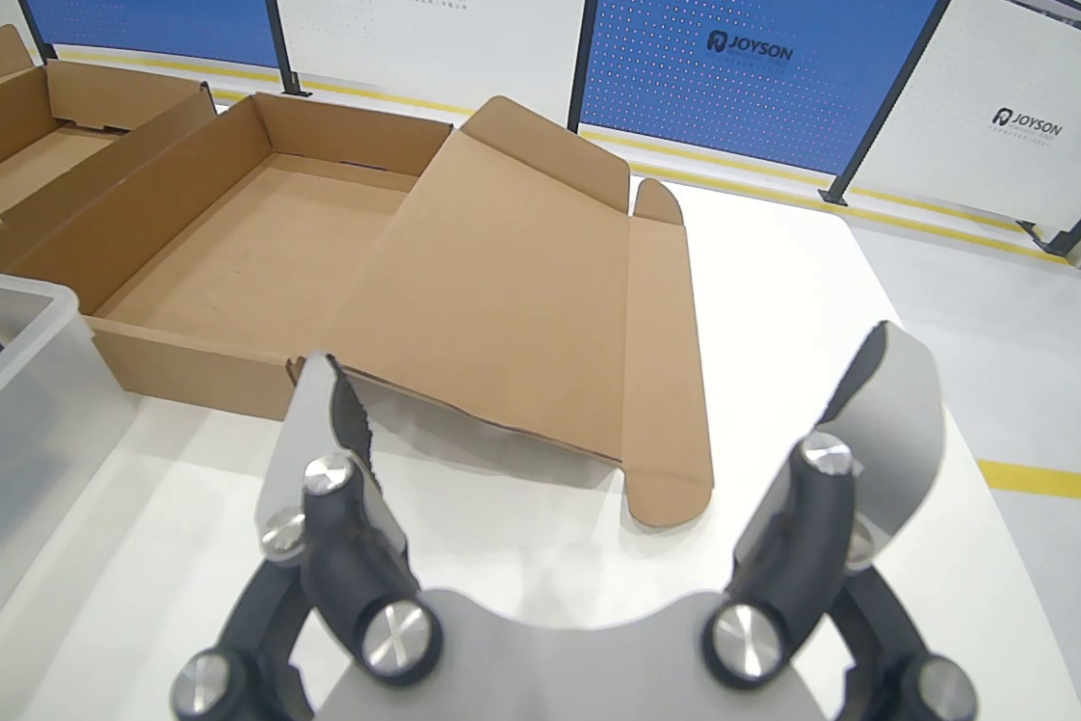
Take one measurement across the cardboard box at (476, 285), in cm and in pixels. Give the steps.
True span: about 48.1 cm
Opposite edges: (108, 190), (696, 342)
Apparent span = sqrt((696 - 108)^2 + (342 - 190)^2) = 607 px
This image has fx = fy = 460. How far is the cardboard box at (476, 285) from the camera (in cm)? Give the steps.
Depth = focal length * true span / apparent span = 460 * 48.1 / 607 = 36.5 cm
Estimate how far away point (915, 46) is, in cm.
192.7
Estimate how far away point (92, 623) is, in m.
0.20
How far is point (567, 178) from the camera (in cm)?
49.1
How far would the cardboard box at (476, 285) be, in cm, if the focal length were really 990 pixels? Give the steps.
Depth = focal length * true span / apparent span = 990 * 48.1 / 607 = 78.4 cm
